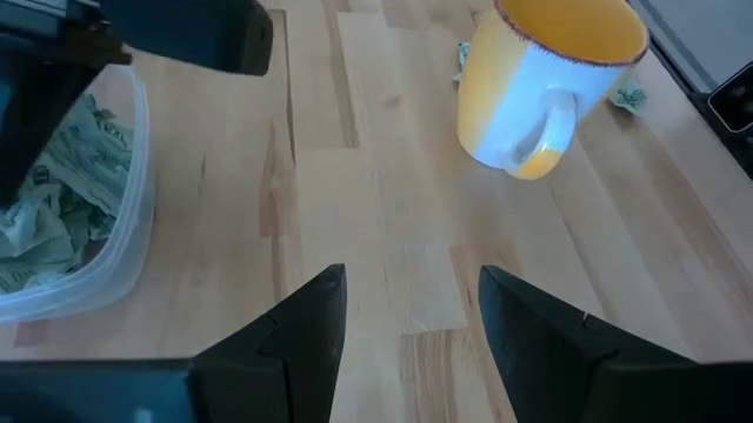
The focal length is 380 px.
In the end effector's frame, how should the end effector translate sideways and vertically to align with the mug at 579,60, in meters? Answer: 0.084 m right and 0.063 m up.
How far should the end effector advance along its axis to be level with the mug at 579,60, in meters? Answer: 0.097 m.
